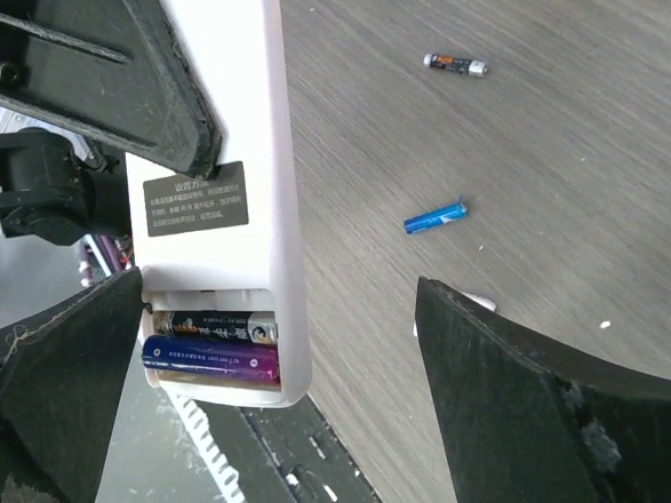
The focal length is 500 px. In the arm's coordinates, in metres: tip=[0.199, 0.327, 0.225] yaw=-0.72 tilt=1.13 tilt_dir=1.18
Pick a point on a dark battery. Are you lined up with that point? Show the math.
Dark battery: pixel (242, 326)
Going straight down, the gripper lands at: (277, 286)
Offset right in the image ~ -0.001 m
Offset up in the image ~ -0.011 m
Image right, in the arm's axes = (cos(yaw), sin(yaw)) = (cos(-0.72), sin(-0.72)) = (0.752, -0.659)
Image up, in the arm's axes = (-sin(yaw), cos(yaw)) = (0.659, 0.752)
Move = offset right * image right + offset up * image up = -0.001 * (0.752, -0.659) + (-0.011) * (0.659, 0.752) = (-0.008, -0.008) m
Target = tip + move = (0.199, 0.327) + (-0.008, -0.008) = (0.191, 0.319) m
Length of the move = sqrt((-0.008)**2 + (-0.008)**2) = 0.011 m
Lined up (within 0.02 m)? 0.011 < 0.02, so yes
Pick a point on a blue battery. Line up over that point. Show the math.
Blue battery: pixel (450, 212)
Going straight down, the gripper lands at: (277, 286)
Offset right in the image ~ -0.005 m (as if seen from straight overhead; perspective puts the point's pixel right of the landing spot)
Offset up in the image ~ 0.053 m
Image right, in the arm's axes = (cos(yaw), sin(yaw)) = (cos(-0.72), sin(-0.72)) = (0.752, -0.659)
Image up, in the arm's axes = (-sin(yaw), cos(yaw)) = (0.659, 0.752)
Move = offset right * image right + offset up * image up = -0.005 * (0.752, -0.659) + 0.053 * (0.659, 0.752) = (0.031, 0.043) m
Target = tip + move = (0.199, 0.327) + (0.031, 0.043) = (0.230, 0.370) m
Length of the move = sqrt(0.031**2 + 0.043**2) = 0.053 m
Already lined up (within 0.02 m)? 0.053 >= 0.02, so no
